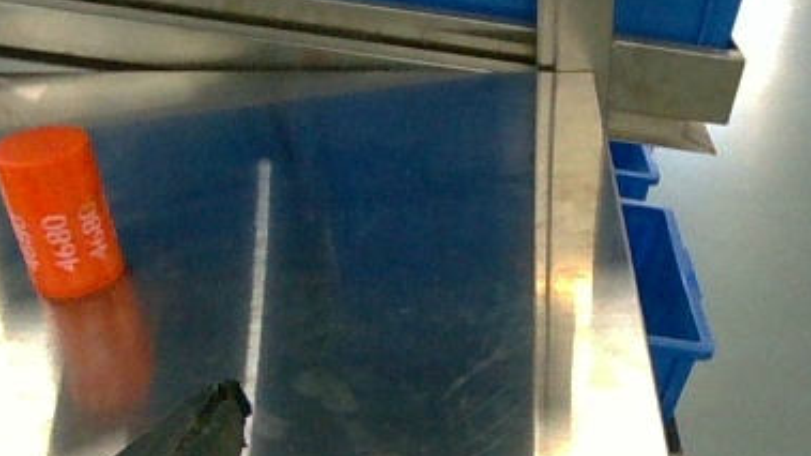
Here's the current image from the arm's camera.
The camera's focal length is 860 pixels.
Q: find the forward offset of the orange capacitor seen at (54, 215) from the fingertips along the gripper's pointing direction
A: Around 30.2 cm
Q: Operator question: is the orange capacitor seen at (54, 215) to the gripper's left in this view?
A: Yes
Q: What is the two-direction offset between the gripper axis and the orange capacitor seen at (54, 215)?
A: 24.5 cm to the left / 15.2 cm down
